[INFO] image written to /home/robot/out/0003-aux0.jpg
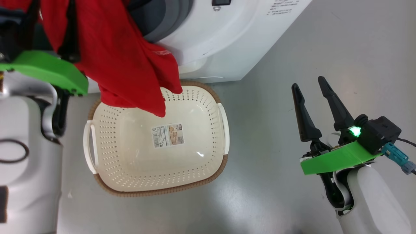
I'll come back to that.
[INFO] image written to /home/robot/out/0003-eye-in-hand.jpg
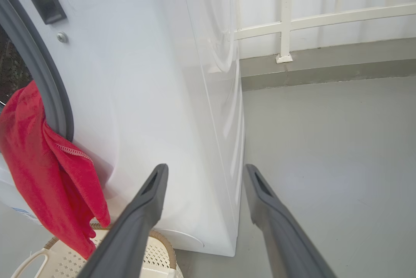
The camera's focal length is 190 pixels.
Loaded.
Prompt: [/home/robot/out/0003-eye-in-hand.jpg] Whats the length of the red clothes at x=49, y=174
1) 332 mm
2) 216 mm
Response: 2

